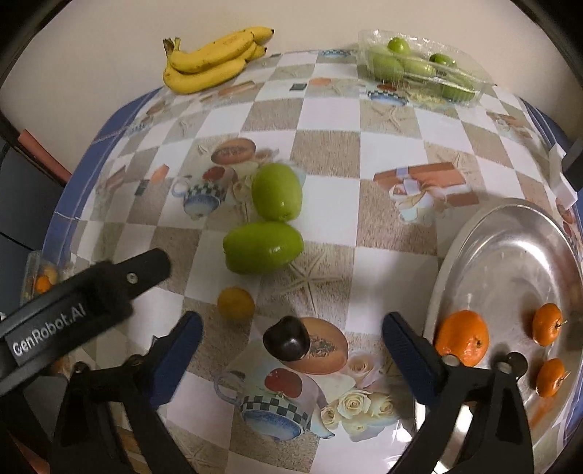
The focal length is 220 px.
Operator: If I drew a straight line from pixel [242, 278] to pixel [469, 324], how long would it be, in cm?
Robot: 16.5
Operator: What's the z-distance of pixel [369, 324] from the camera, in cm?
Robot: 14.2
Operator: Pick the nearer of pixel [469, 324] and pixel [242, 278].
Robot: pixel [469, 324]
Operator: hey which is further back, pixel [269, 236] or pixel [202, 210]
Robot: pixel [202, 210]
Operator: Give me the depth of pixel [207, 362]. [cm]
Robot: 15.2
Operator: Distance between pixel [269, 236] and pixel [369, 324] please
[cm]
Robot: 9.1
